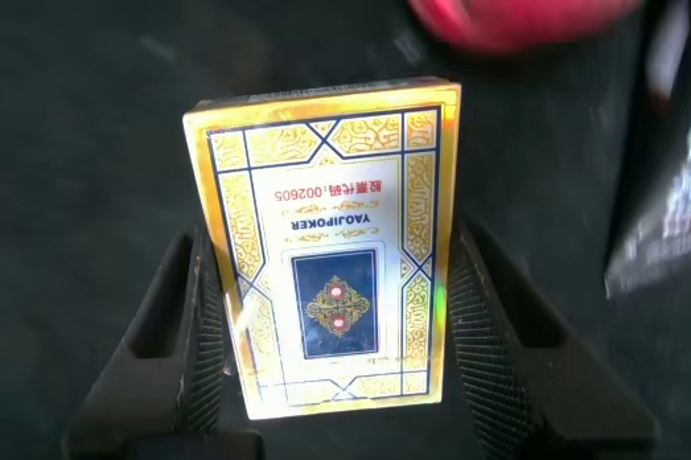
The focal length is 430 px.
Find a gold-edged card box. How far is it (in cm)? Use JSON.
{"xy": [323, 163], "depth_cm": 10.1}
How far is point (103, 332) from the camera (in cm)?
16.7
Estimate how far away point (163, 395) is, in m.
0.075
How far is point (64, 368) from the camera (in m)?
0.171
